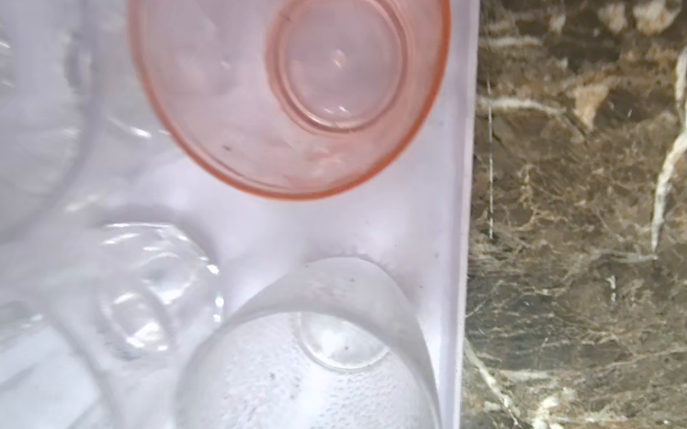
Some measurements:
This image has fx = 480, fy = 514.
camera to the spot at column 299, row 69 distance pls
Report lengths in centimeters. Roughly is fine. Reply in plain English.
Along the camera's viewing axis, the spot at column 299, row 69 is 19 centimeters out.
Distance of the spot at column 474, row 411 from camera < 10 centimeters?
Nope.
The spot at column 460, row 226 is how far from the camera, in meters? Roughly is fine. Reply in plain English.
The spot at column 460, row 226 appears at a camera distance of 0.18 meters.
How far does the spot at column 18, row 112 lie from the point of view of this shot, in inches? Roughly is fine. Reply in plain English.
The camera sees the spot at column 18, row 112 at a depth of 8 inches.
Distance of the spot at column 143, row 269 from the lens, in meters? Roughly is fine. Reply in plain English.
The spot at column 143, row 269 lies at roughly 0.22 meters from the camera.
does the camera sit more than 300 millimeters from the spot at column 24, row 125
Nope.
